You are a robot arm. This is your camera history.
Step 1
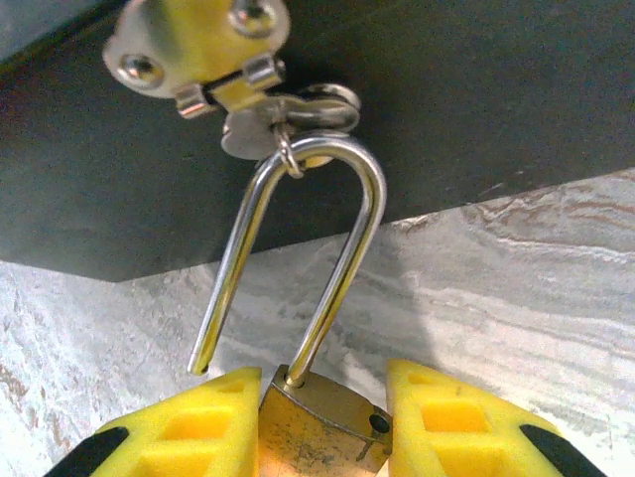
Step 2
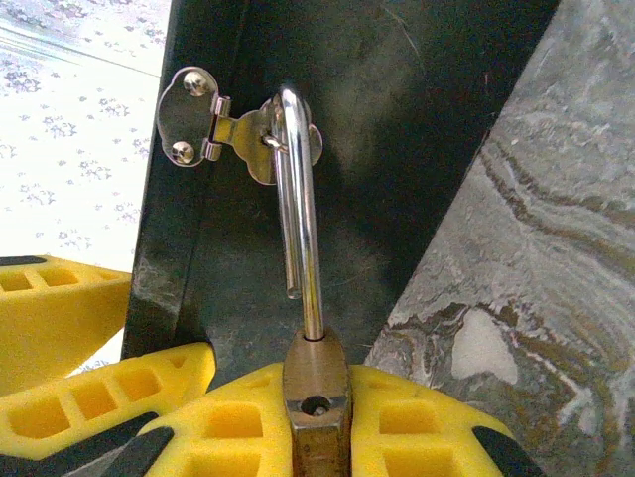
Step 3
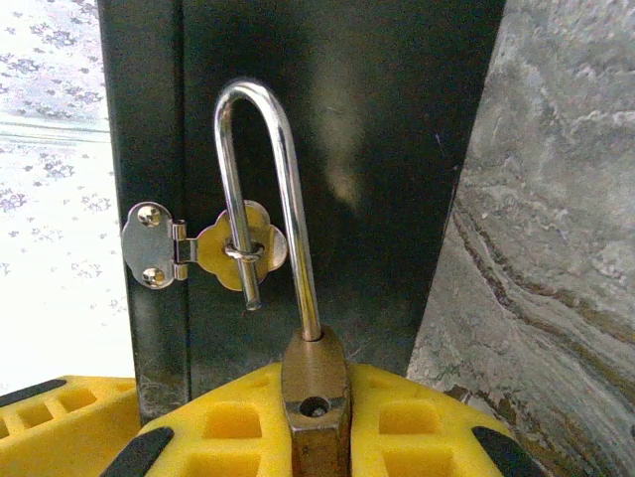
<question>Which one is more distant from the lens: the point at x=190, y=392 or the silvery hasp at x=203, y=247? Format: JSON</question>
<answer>{"result": "point at x=190, y=392"}</answer>
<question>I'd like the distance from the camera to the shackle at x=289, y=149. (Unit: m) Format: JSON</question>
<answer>{"result_m": 0.078}</answer>
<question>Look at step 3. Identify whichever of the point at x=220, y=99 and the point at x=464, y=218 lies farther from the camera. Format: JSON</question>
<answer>{"result": "point at x=464, y=218"}</answer>
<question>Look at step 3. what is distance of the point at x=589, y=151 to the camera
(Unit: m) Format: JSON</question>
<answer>{"result_m": 0.066}</answer>
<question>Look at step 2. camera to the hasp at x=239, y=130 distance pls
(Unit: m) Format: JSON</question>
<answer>{"result_m": 0.089}</answer>
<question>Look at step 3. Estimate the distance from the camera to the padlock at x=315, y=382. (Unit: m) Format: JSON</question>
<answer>{"result_m": 0.077}</answer>
